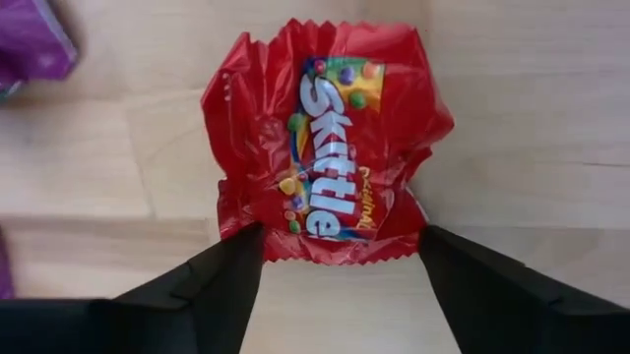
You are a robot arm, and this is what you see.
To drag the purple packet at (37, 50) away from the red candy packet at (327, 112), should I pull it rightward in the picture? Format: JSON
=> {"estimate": "no"}
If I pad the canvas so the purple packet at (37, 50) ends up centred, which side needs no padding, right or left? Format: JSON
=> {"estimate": "right"}
